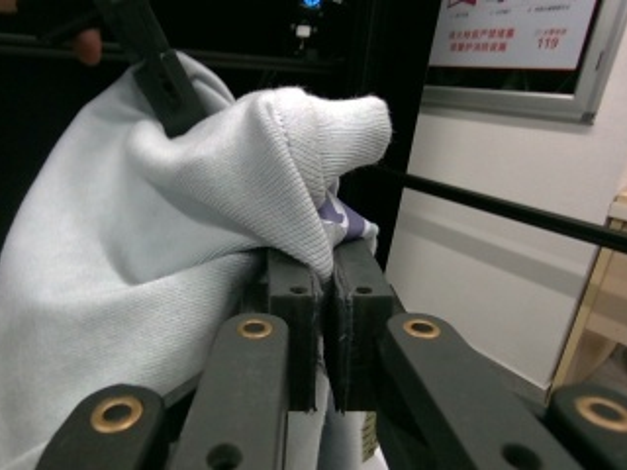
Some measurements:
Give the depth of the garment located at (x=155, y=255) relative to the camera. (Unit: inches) 4.1 inches.
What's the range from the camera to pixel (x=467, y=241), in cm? 162.0 centimeters.
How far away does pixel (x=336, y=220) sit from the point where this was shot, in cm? 10.4 centimeters.
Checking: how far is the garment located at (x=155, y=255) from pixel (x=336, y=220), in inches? 1.8 inches.
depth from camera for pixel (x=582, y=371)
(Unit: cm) 163.1 centimeters.
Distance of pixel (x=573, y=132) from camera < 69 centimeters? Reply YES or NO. NO.
